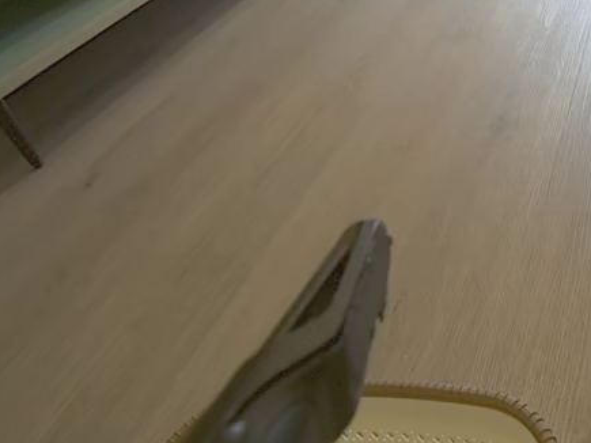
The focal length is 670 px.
At what distance from the camera does pixel (415, 139) appear? About 106.2 cm
Given pixel (584, 75) and pixel (421, 366), return the one closer to the camera. Pixel (421, 366)
Pixel (455, 238) — depth? About 84.9 cm
From this vantage point, how far off is pixel (310, 150)? About 114.7 cm
